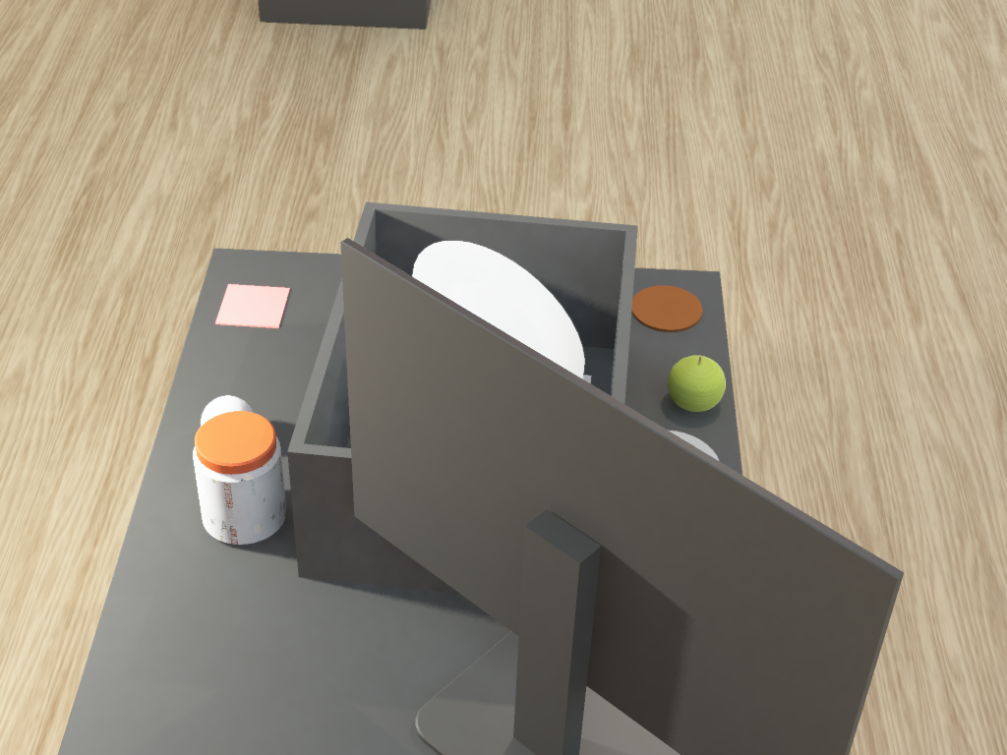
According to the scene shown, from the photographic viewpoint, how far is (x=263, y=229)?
3281mm

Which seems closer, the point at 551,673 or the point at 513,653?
the point at 551,673

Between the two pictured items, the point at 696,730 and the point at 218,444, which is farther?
the point at 218,444

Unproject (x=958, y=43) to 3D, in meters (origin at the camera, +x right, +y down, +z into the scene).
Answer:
(1.194, -0.876, 3.993)

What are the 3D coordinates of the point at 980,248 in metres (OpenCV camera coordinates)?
(1.037, -0.281, 3.305)

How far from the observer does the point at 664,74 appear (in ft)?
12.56

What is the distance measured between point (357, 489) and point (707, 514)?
1.399 ft

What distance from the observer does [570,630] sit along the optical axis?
1.19 m

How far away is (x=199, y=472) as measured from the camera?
146.6 cm

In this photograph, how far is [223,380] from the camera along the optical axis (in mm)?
1701

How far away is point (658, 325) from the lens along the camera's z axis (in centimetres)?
179.1

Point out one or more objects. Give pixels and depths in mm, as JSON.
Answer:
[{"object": "jar", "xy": [239, 477], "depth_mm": 1452}]

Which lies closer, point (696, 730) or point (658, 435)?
point (658, 435)

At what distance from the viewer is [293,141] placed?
3.55 m

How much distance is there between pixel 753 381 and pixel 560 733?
5.739 feet

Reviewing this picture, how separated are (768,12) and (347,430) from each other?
2.82 m

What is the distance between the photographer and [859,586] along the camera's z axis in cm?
97.6

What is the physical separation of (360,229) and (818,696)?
786mm
